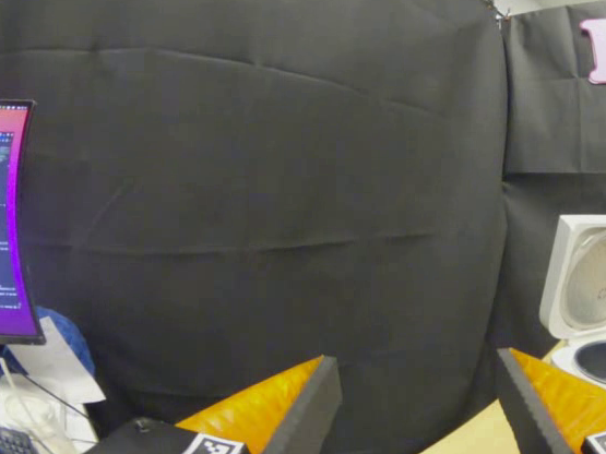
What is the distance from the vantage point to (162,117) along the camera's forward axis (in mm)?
599

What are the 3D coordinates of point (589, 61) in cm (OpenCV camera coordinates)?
(102.9, -72.6, 84.0)

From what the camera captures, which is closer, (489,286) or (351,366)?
(351,366)

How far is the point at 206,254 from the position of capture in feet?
2.24

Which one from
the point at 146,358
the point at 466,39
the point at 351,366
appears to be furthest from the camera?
the point at 466,39

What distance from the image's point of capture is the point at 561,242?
1.515 feet

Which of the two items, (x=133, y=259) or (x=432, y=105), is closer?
(x=133, y=259)

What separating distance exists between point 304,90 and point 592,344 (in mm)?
868

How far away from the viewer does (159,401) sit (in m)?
0.64

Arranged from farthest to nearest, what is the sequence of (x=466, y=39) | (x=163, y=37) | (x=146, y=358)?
(x=466, y=39) → (x=146, y=358) → (x=163, y=37)

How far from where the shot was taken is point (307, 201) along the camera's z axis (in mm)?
782

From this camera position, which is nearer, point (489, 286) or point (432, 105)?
point (432, 105)

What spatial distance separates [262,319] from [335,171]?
0.42 metres

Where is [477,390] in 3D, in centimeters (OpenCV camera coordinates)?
(66.5, 80.1, 117.9)

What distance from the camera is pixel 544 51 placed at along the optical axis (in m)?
1.01

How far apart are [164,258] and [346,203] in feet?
1.46

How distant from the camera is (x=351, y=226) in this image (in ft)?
2.79

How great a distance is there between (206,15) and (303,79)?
11.19 inches

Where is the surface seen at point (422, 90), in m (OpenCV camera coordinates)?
(0.339, -0.472, 0.931)

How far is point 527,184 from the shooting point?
3.525 ft

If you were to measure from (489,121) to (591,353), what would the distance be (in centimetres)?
101.3

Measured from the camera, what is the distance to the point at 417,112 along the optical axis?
3.041 feet

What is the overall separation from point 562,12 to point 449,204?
116.0 cm
